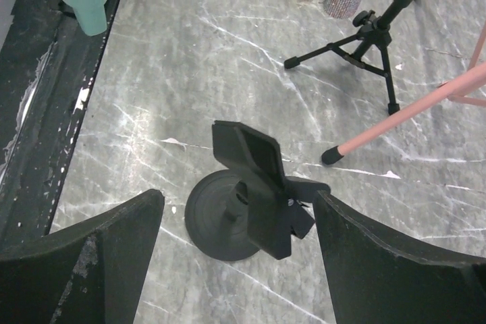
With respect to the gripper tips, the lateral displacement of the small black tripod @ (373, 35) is 0.164 metres to the right.
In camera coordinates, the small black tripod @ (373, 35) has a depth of 0.365 metres.
